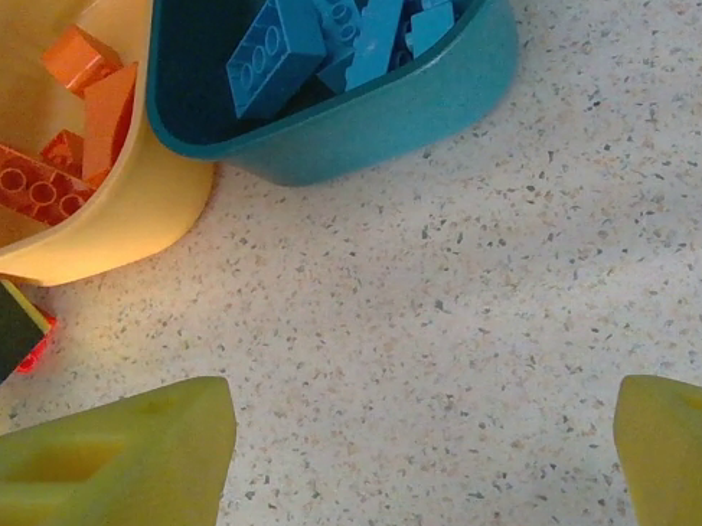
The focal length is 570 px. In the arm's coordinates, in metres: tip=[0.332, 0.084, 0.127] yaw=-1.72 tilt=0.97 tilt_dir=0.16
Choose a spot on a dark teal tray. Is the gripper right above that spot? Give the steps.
Dark teal tray: at (385, 131)
Spot straight below the gripper: (564, 434)
Gap right in the picture ~ -0.049 m
Gap up in the picture ~ 0.110 m
Picture right, in the arm's axes = (cos(yaw), sin(yaw)) = (cos(-1.72), sin(-1.72)) = (-0.149, -0.989)
Picture up, in the arm's axes = (-sin(yaw), cos(yaw)) = (0.989, -0.149)
Move = gap right * picture right + gap up * picture up = -0.049 * (-0.149, -0.989) + 0.110 * (0.989, -0.149) = (0.116, 0.032) m
New position = tip + move = (0.332, 0.084) + (0.116, 0.032) = (0.448, 0.116) m
Distance to move = sqrt(0.116**2 + 0.032**2) = 0.120 m
Lined up (within 0.02 m)? 0.120 >= 0.02, so no
